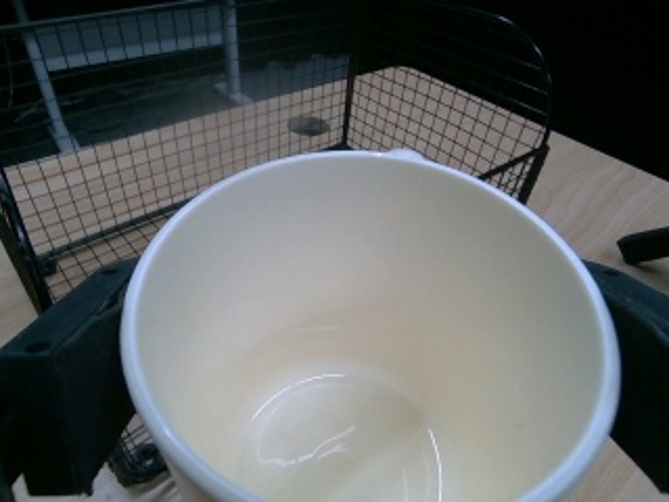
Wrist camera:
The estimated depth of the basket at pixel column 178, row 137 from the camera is 19.3 inches.
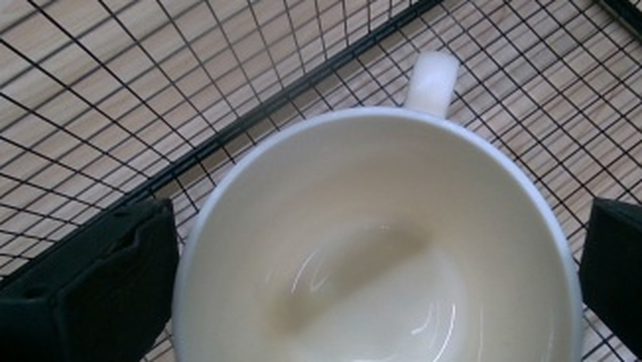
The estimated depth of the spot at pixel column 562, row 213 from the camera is 7.1 inches.
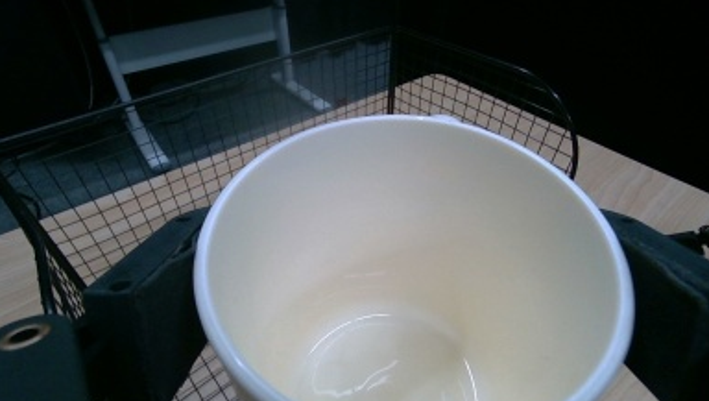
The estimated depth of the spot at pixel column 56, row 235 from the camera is 15.6 inches.
